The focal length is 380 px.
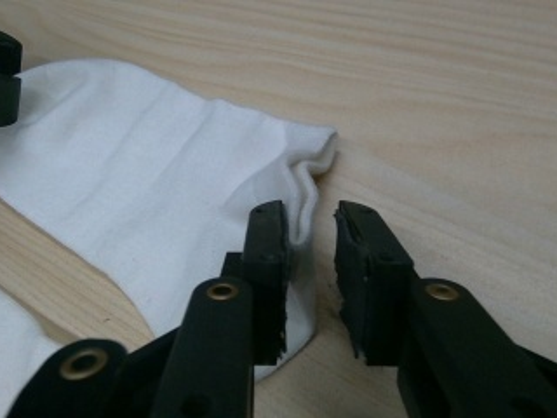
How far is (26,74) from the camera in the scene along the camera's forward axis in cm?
18.1

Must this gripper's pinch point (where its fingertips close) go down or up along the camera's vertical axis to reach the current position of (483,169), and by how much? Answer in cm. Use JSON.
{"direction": "up", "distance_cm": 1.9}

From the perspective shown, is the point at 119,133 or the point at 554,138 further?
the point at 119,133

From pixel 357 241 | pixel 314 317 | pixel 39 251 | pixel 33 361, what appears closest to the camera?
pixel 357 241

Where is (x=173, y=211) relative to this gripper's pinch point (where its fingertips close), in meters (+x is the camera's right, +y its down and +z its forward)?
(-0.044, -0.006, 0.015)

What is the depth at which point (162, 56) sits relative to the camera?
0.184 m

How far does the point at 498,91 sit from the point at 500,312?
0.081 m

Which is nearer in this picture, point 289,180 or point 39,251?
point 289,180

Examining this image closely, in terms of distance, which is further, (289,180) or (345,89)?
(345,89)

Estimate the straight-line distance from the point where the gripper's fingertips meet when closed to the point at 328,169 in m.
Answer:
0.028

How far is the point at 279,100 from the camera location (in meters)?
0.156

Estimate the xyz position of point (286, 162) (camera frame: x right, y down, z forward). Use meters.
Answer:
(0.002, -0.014, 0.113)

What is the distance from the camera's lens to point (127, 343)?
106 mm

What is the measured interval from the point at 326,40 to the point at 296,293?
12.0 centimetres

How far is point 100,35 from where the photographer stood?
202 mm

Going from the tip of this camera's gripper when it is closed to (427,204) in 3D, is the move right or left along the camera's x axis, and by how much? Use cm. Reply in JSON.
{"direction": "right", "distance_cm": 4.0}

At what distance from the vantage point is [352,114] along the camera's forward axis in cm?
14.6

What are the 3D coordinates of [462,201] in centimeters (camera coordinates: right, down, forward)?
(5.9, -0.3, 12.1)

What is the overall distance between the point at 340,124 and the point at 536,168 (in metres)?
0.067

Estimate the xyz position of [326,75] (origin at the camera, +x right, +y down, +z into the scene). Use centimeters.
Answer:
(2.0, -5.5, 15.7)

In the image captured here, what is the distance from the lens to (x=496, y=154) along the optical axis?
0.415 feet

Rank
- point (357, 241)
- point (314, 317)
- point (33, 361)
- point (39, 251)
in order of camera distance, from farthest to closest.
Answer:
point (39, 251) > point (33, 361) > point (314, 317) > point (357, 241)

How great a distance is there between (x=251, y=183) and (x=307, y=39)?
3.44 inches

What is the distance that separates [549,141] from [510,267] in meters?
0.048

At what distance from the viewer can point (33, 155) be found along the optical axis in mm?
166

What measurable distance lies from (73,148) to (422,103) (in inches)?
5.71

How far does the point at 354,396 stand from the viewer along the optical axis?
0.102 meters
